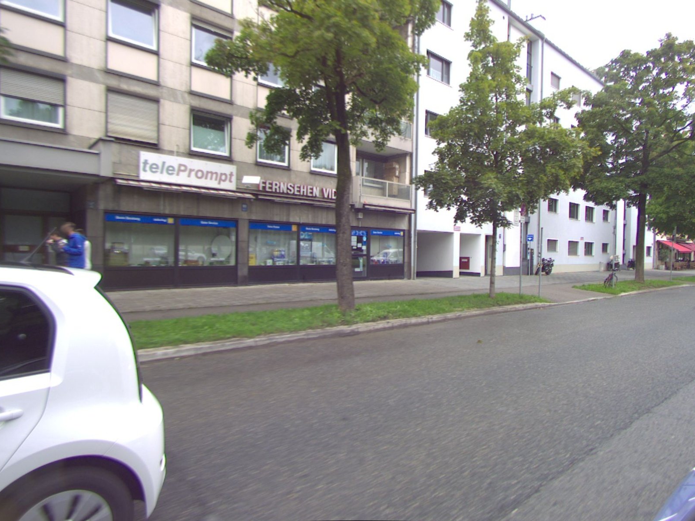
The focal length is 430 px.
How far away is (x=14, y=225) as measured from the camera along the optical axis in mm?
13057

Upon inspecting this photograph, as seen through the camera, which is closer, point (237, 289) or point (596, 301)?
point (237, 289)

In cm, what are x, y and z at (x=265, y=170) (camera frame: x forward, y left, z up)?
(1540, 290, 307)

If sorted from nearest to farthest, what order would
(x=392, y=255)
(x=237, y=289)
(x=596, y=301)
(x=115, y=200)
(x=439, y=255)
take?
(x=115, y=200), (x=237, y=289), (x=596, y=301), (x=392, y=255), (x=439, y=255)

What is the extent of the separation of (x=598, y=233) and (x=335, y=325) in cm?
3481

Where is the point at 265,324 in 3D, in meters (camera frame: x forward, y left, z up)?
(8.03, 1.50, -1.14)

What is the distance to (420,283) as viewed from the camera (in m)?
18.1

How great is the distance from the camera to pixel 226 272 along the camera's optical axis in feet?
48.3

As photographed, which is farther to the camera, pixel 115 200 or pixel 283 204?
pixel 283 204

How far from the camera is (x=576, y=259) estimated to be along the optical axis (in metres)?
33.0

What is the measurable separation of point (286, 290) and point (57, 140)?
7.29 m

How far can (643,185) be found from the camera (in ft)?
71.3

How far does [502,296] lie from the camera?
1367 centimetres

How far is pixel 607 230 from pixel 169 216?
122ft

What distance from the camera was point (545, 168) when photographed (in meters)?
12.6

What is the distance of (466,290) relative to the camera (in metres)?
16.6

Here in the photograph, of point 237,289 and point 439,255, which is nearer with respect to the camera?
point 237,289

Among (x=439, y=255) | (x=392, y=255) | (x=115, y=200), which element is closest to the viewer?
(x=115, y=200)

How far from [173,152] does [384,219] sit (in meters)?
9.27

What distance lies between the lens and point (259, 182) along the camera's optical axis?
1520 centimetres

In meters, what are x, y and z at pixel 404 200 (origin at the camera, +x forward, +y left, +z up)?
(19.66, -2.62, 2.65)

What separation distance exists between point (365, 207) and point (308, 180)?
2.96m

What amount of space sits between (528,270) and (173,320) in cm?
2523
